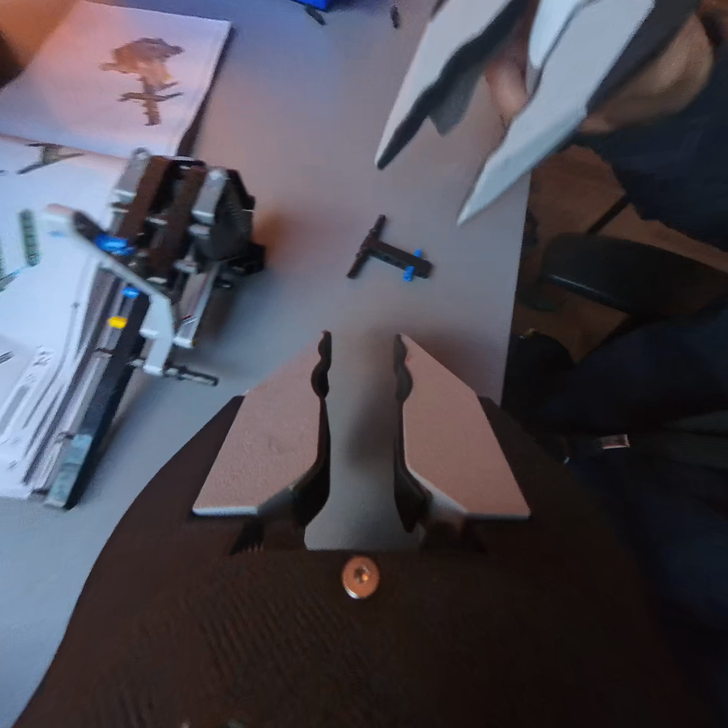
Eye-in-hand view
Tell me the distance between the camera and the spot at pixel 531,596. Answer in a sentence.
The estimated depth of the spot at pixel 531,596 from the camera is 48 mm.

Of the spot at pixel 536,3 and the spot at pixel 547,160, which sits deeper in the scene? Answer in a sentence.
Of the two, the spot at pixel 536,3 and the spot at pixel 547,160, the farther is the spot at pixel 547,160.

Estimate depth: the spot at pixel 204,14. Answer in a sentence.
The spot at pixel 204,14 lies at roughly 280 mm from the camera.

Is the spot at pixel 176,162 farther from the camera than the spot at pixel 134,407, or is it the other way around? Answer in a sentence.
Between the spot at pixel 134,407 and the spot at pixel 176,162, the one that lies farther from the camera is the spot at pixel 134,407.

Estimate depth: the spot at pixel 80,428. Answer in a sentence.
Measured from the camera, the spot at pixel 80,428 is 134 mm away.

How long would a straight line from the spot at pixel 547,160 to the spot at pixel 80,428 be? Answer in a sentence.
The Euclidean distance from the spot at pixel 547,160 to the spot at pixel 80,428 measures 1936 mm.

